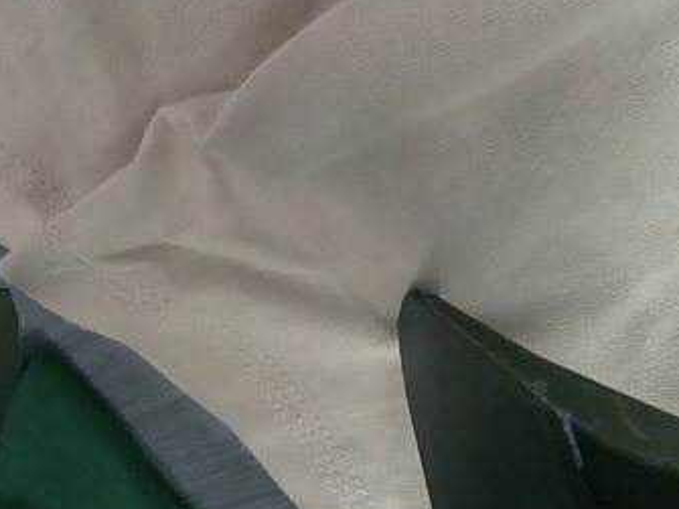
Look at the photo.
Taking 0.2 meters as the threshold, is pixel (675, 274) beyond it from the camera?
no
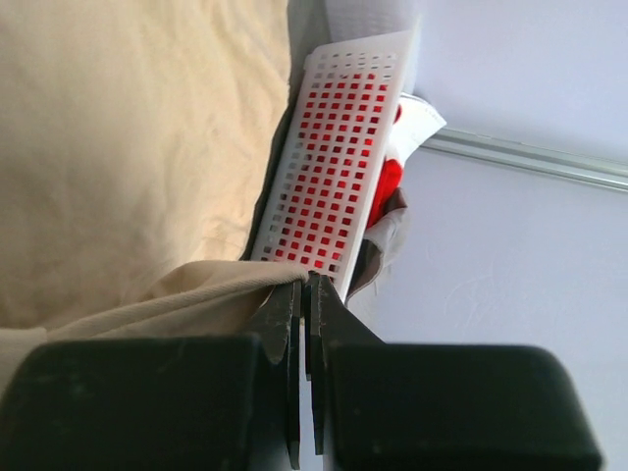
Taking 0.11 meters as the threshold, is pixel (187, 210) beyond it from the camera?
yes
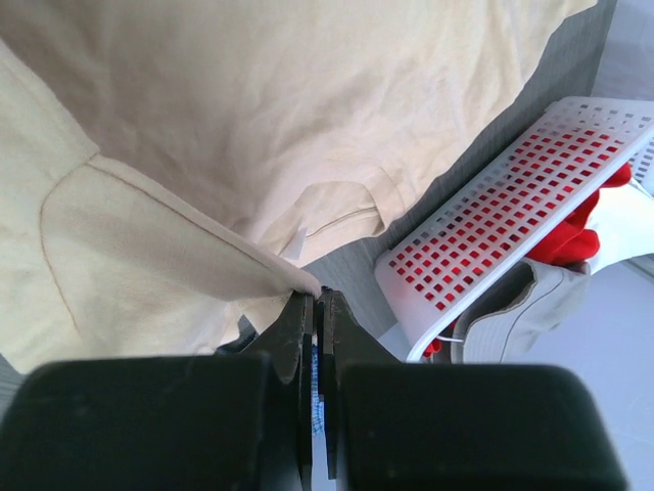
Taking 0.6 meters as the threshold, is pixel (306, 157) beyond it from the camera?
no
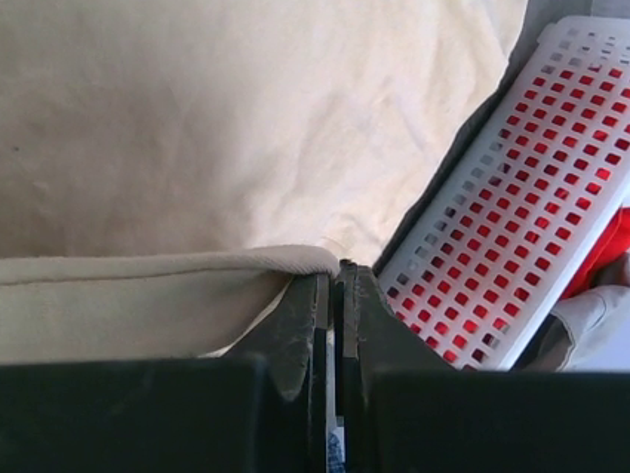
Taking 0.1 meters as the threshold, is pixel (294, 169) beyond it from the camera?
yes
